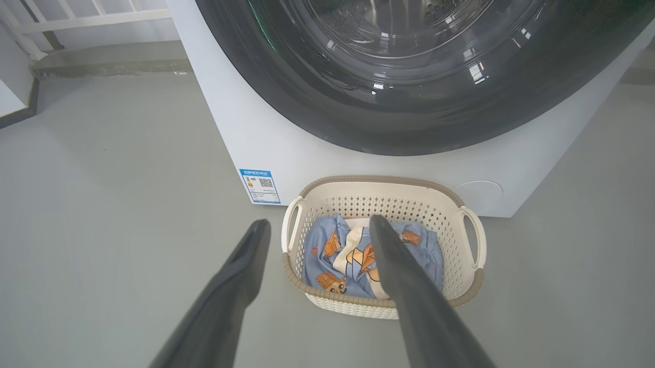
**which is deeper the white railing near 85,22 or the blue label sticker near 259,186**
Farther: the white railing

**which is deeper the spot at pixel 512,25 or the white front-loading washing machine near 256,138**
Farther: the white front-loading washing machine near 256,138

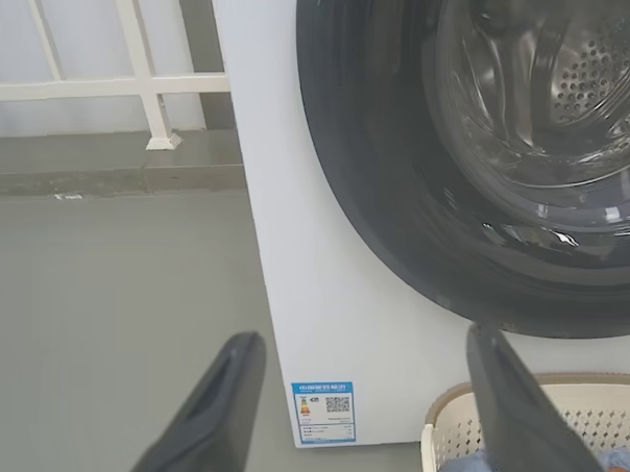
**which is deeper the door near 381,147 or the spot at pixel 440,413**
Farther: the spot at pixel 440,413

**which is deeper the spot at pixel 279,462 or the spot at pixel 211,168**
Farther: the spot at pixel 211,168

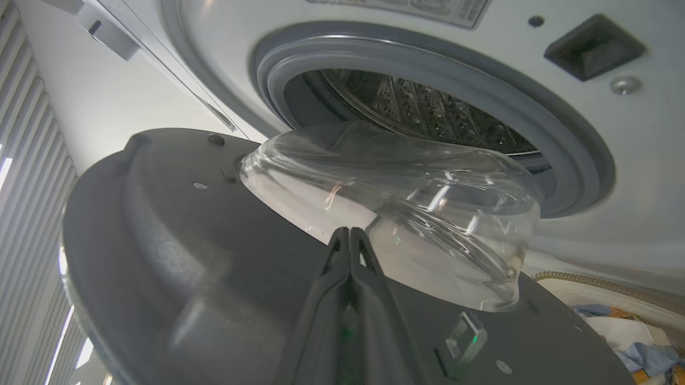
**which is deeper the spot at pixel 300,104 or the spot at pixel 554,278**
Farther: the spot at pixel 554,278

